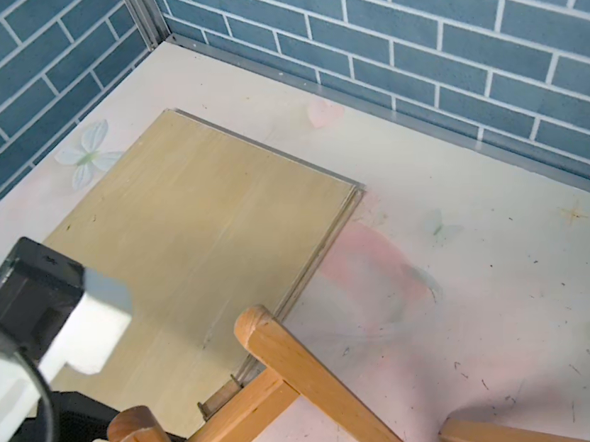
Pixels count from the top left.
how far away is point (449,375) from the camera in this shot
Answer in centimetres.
Approximately 44.5 centimetres
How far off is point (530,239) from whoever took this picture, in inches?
Approximately 19.9 inches
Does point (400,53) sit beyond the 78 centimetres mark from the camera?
No
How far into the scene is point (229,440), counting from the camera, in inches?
Approximately 9.5 inches
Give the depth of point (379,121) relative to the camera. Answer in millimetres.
Approximately 646 millimetres
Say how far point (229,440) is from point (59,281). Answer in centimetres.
Approximately 10.8 centimetres
